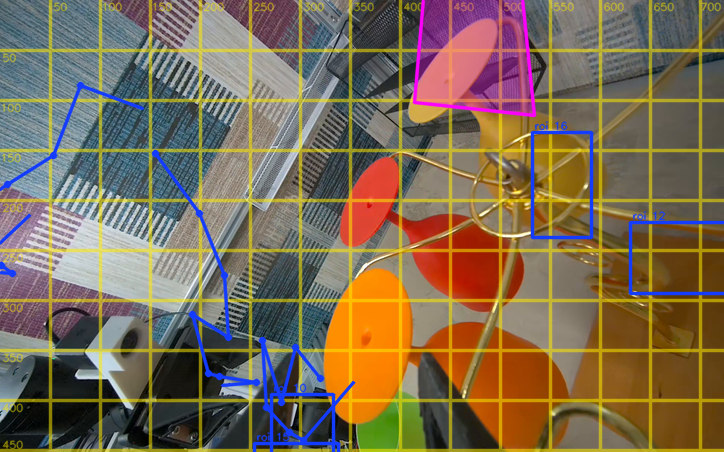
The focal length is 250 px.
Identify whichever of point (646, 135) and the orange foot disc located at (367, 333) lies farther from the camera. point (646, 135)
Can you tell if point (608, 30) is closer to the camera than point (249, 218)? yes
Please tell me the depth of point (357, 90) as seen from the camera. roughly 75.4 centimetres
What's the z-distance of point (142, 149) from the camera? roughly 57.6 centimetres
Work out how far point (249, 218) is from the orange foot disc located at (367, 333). roughly 63.6 centimetres
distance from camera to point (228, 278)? roughly 70.7 centimetres
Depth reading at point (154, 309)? roughly 64.5 centimetres
